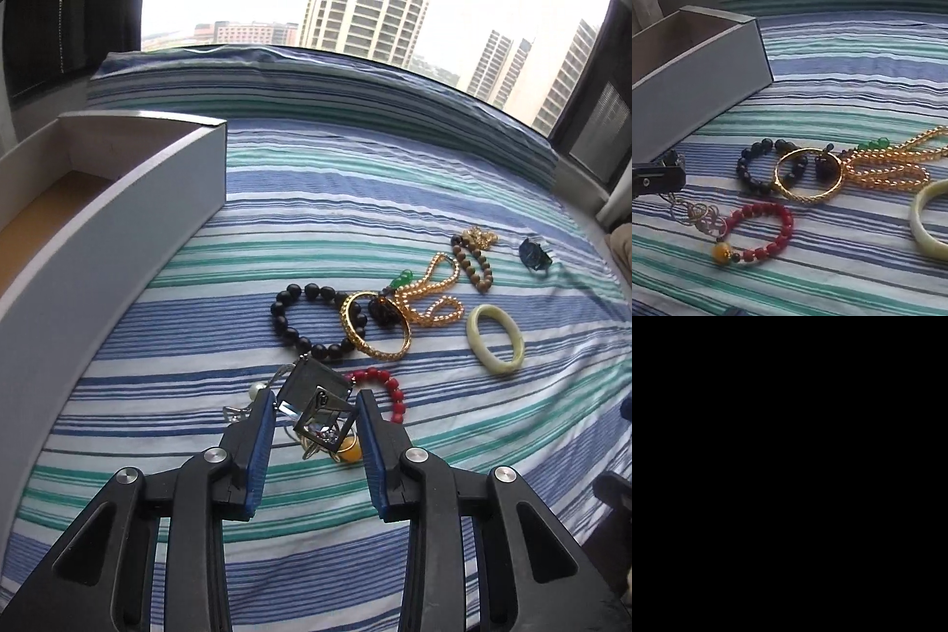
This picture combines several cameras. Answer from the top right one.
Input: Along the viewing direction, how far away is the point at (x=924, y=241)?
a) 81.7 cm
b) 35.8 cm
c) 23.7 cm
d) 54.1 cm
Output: c
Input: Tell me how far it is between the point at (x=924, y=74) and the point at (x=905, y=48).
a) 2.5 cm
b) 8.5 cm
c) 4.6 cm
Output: b
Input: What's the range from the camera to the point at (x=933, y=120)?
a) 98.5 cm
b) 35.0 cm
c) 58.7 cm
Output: b
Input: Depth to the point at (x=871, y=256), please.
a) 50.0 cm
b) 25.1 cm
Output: b
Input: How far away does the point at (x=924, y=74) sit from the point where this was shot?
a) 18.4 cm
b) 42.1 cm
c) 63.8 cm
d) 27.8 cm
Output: b
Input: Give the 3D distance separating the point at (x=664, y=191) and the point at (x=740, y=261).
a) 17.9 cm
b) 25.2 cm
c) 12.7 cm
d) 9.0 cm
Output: d
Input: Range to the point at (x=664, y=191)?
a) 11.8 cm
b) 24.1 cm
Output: b
